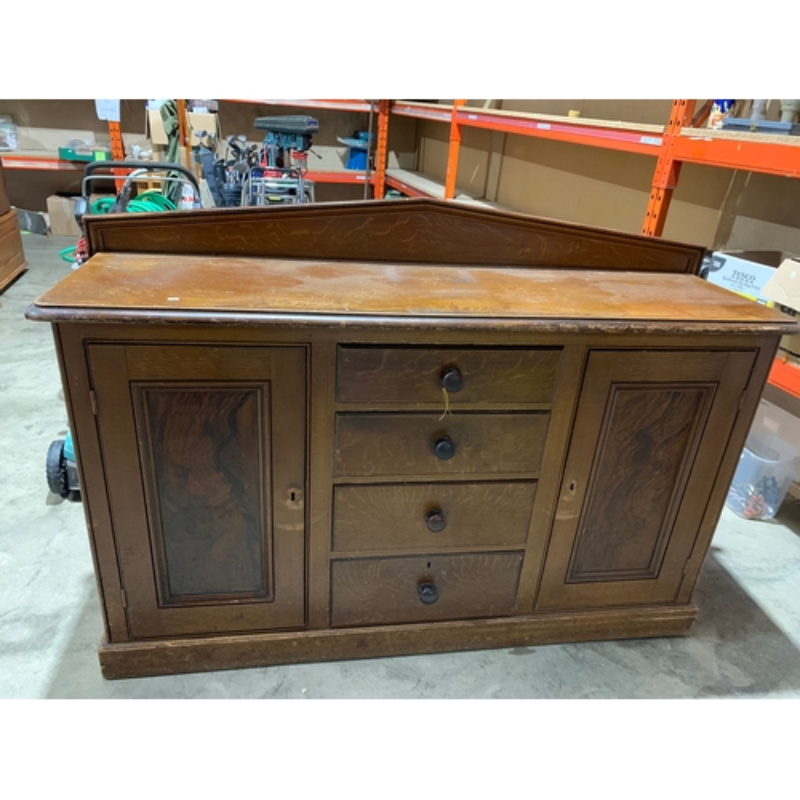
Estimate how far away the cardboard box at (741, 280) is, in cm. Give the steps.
Edges: (702, 265), (779, 265)
Real span ~ 23.2 cm
Span in pixels = 779 - 702 = 77 px
Focal length ~ 610 px
Distance from the camera = focal length * real span / span in pixels = 610 * 23.2 / 77 = 183.8 cm
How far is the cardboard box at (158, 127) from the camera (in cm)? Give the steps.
Edges: (149, 109), (160, 145)
Real span ~ 26.7 cm
Span in pixels = sqrt((160 - 149)**2 + (145 - 109)**2) = 38 px
Distance from the camera = focal length * real span / span in pixels = 610 * 26.7 / 38 = 428.6 cm
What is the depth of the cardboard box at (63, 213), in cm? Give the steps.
Edges: (63, 196), (63, 236)
Real span ~ 31.4 cm
Span in pixels = 236 - 196 = 40 px
Distance from the camera = focal length * real span / span in pixels = 610 * 31.4 / 40 = 478.9 cm
